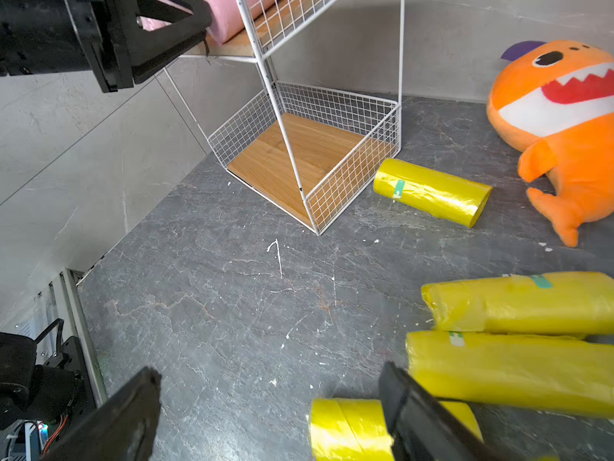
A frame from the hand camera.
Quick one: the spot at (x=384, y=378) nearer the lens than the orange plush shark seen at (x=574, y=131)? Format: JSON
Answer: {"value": true}
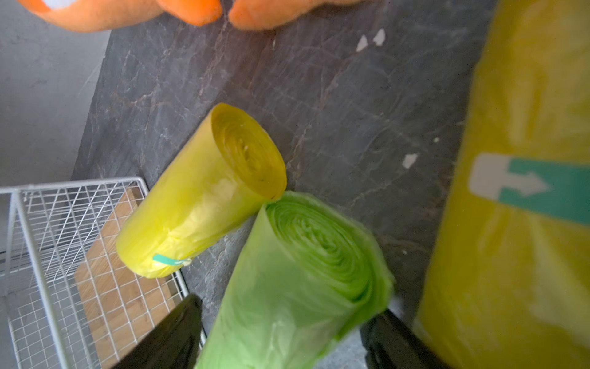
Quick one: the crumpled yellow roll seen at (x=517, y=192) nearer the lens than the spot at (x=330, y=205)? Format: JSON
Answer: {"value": true}
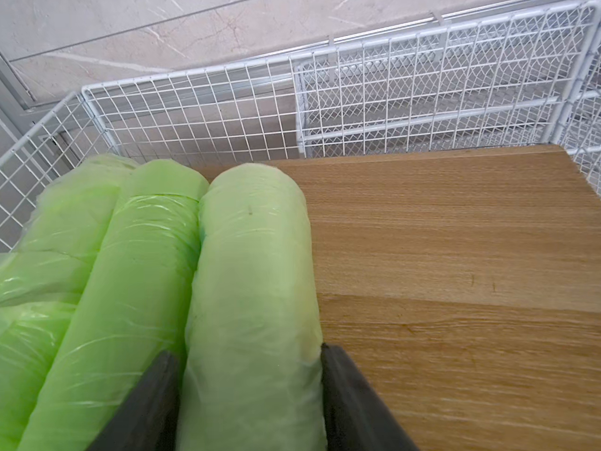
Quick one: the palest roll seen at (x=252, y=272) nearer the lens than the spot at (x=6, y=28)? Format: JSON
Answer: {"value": true}
